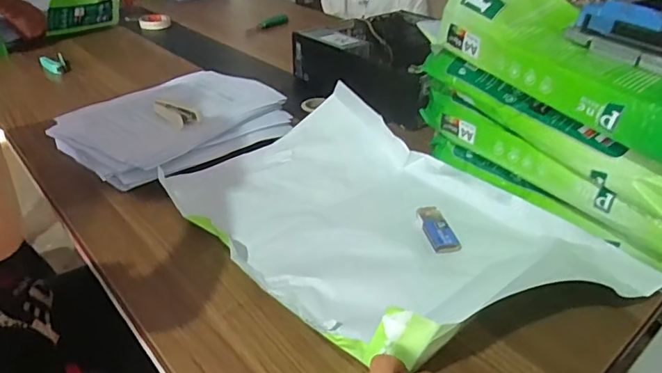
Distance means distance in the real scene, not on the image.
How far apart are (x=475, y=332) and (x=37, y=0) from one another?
1.506 metres

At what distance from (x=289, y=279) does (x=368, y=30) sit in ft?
2.680

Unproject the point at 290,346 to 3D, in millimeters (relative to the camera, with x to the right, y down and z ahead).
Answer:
(-39, 155, 478)

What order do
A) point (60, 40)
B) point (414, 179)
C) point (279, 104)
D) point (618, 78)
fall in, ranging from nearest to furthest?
point (618, 78) → point (414, 179) → point (279, 104) → point (60, 40)

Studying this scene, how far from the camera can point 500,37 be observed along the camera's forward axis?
1.887ft

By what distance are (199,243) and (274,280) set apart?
128mm

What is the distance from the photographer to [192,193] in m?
0.643

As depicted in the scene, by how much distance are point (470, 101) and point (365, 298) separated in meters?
0.297

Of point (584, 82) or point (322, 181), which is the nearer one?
point (584, 82)

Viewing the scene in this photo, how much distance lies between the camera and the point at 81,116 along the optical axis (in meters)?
0.789

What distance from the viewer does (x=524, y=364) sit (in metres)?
0.462

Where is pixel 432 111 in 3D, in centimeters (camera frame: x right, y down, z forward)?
(15.2, -11.1, 73.4)

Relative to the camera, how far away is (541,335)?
48.4 cm

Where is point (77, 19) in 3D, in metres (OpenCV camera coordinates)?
(-0.710, -0.467, 1.381)

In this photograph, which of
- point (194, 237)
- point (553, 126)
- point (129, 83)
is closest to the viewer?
point (553, 126)

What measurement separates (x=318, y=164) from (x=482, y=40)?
290 millimetres

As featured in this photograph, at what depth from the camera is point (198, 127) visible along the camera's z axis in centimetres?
76.0

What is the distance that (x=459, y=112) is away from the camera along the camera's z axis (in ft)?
2.215

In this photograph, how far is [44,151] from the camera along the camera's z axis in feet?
2.686

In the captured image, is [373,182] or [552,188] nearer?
[552,188]

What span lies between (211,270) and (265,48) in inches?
37.79

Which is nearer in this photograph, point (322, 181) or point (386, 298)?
point (386, 298)

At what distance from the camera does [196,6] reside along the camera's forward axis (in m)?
1.809
